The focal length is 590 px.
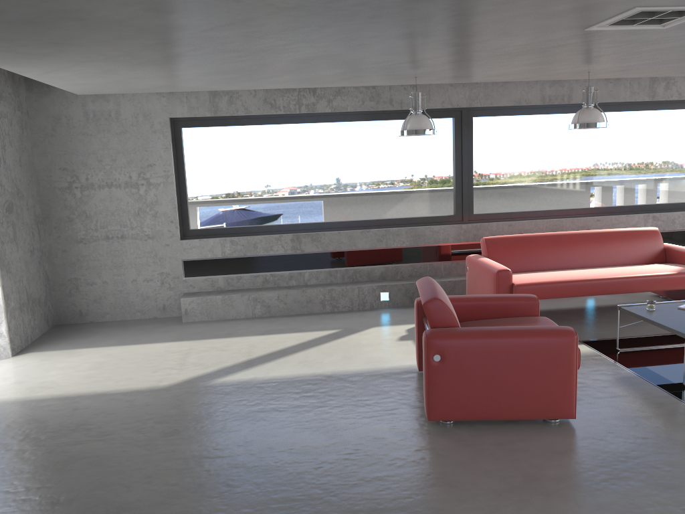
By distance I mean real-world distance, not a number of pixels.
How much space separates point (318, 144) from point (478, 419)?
14.6 ft

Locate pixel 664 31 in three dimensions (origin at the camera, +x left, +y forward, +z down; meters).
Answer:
(-2.21, 4.07, -1.54)

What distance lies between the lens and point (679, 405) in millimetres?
4314

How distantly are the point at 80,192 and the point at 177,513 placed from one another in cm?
502

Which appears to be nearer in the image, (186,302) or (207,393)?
(207,393)

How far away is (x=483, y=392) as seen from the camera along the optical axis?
4074 millimetres

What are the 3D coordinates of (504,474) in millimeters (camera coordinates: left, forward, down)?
(-958, 3502, 1281)

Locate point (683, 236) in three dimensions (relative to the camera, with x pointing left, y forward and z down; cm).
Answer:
(-469, 814, -28)

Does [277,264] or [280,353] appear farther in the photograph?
[277,264]

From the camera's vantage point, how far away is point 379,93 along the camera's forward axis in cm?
738

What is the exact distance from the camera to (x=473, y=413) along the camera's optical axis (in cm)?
411

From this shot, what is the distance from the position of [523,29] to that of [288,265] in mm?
4513

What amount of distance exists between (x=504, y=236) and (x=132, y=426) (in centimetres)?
468

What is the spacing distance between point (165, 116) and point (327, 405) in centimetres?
430

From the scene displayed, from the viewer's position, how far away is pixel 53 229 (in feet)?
23.6

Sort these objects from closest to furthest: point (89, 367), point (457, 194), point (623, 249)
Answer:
1. point (89, 367)
2. point (623, 249)
3. point (457, 194)

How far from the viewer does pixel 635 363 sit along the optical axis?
17.0ft

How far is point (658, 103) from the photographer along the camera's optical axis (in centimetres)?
789

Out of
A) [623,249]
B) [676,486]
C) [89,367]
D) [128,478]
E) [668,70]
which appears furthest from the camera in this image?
[623,249]

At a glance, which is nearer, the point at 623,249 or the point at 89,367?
the point at 89,367

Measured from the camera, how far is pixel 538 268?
702cm

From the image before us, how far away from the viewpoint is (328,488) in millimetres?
3436

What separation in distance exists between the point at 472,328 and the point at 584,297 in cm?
410
